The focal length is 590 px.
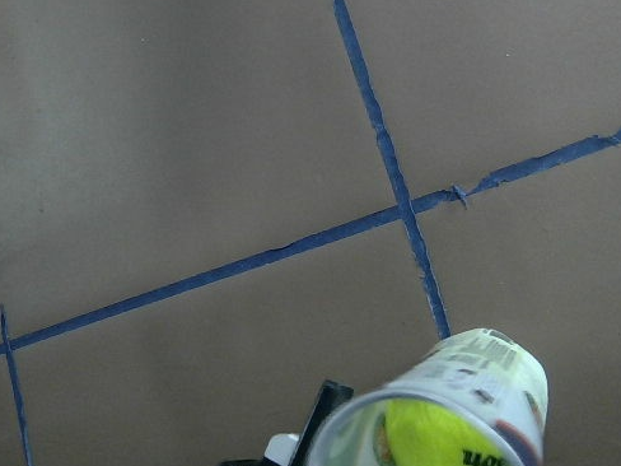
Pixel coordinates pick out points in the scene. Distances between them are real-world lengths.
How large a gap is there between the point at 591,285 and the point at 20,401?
0.493m

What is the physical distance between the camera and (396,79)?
1.367 ft

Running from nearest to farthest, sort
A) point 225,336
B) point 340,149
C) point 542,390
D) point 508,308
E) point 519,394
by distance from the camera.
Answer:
point 519,394 → point 542,390 → point 508,308 → point 340,149 → point 225,336

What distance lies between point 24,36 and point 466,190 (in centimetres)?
44.1

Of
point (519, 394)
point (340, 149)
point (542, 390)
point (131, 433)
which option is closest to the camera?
point (519, 394)

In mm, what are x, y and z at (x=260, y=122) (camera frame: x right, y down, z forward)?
(-39, -86, 457)

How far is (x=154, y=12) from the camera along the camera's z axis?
50.0 cm

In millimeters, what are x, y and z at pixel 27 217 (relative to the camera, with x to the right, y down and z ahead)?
(-267, -15, 548)

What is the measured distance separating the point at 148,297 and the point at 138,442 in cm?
12.2

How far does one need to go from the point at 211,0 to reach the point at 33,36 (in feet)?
0.649

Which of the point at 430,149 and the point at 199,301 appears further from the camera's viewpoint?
the point at 199,301

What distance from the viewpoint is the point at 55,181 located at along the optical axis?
0.536 m

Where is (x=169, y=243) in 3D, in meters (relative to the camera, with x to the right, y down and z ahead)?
(-0.117, 0.009, 0.485)

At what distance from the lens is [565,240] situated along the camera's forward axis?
1.216 ft

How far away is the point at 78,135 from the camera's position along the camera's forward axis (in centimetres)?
52.7

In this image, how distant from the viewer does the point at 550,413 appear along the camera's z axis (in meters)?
0.369

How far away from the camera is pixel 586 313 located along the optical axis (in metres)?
0.365

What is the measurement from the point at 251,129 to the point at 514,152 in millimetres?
195

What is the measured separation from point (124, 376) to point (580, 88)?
0.410 metres

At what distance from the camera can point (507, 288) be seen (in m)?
0.383

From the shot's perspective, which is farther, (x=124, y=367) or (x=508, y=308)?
(x=124, y=367)

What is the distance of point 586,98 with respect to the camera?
1.213 feet

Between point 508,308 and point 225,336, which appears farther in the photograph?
point 225,336
